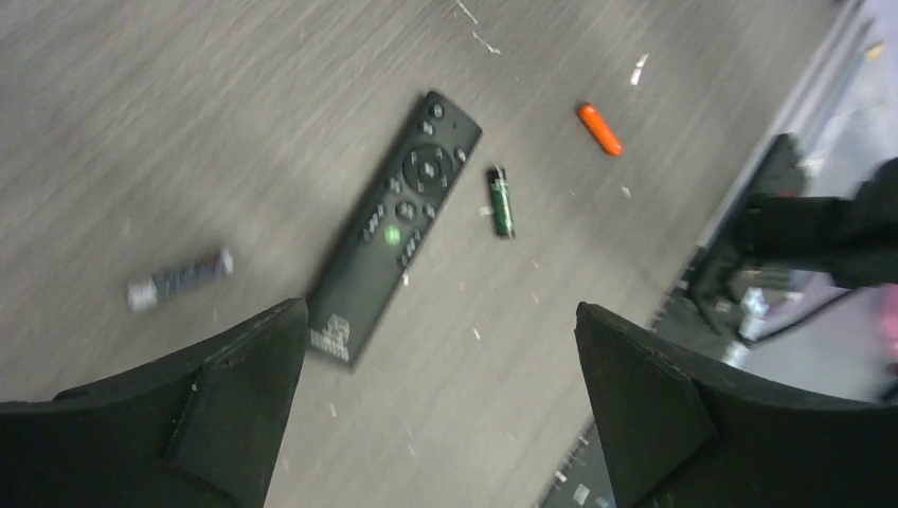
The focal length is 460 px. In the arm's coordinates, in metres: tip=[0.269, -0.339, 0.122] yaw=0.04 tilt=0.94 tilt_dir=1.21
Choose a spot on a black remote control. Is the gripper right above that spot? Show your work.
Black remote control: at (419, 174)
Where the gripper would land: (355, 286)
Offset right in the image ≈ 0.033 m
Offset up in the image ≈ 0.058 m
Image right, in the arm's axes = (cos(yaw), sin(yaw)) = (cos(0.04), sin(0.04)) = (0.999, 0.040)
Image up, in the arm's axes = (-sin(yaw), cos(yaw)) = (-0.040, 0.999)
Move = offset right * image right + offset up * image up = 0.033 * (0.999, 0.040) + 0.058 * (-0.040, 0.999) = (0.031, 0.059) m
Goal = tip + move = (0.269, -0.339) + (0.031, 0.059) = (0.300, -0.280) m
Length of the move = sqrt(0.031^2 + 0.059^2) = 0.067 m
Lined up (within 0.02 m)? 0.067 >= 0.02, so no
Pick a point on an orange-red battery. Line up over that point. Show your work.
Orange-red battery: at (588, 113)
Where the gripper would land: (355, 286)
Offset right in the image ≈ 0.158 m
Offset up in the image ≈ 0.108 m
Image right, in the arm's axes = (cos(yaw), sin(yaw)) = (cos(0.04), sin(0.04)) = (0.999, 0.040)
Image up, in the arm's axes = (-sin(yaw), cos(yaw)) = (-0.040, 0.999)
Move = offset right * image right + offset up * image up = 0.158 * (0.999, 0.040) + 0.108 * (-0.040, 0.999) = (0.154, 0.114) m
Goal = tip + move = (0.269, -0.339) + (0.154, 0.114) = (0.423, -0.225) m
Length of the move = sqrt(0.154^2 + 0.114^2) = 0.192 m
Lined up before moving (within 0.02 m)? 0.192 >= 0.02, so no
